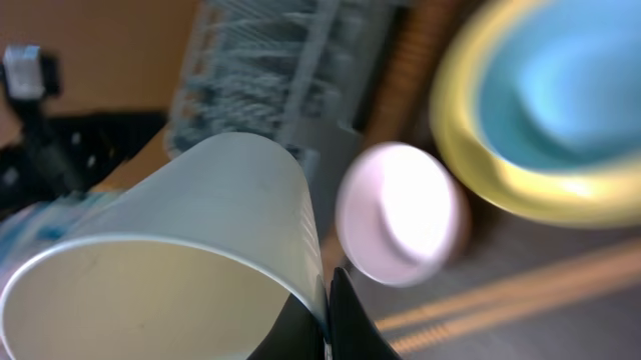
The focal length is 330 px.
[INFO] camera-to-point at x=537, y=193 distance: 23.4 centimetres
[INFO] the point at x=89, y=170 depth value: 27.5 centimetres
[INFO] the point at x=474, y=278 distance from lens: 26.1 centimetres
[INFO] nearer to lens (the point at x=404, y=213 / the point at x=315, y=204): the point at x=404, y=213
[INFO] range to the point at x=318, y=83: 34.1 centimetres
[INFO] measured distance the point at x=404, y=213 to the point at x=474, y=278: 8.6 centimetres
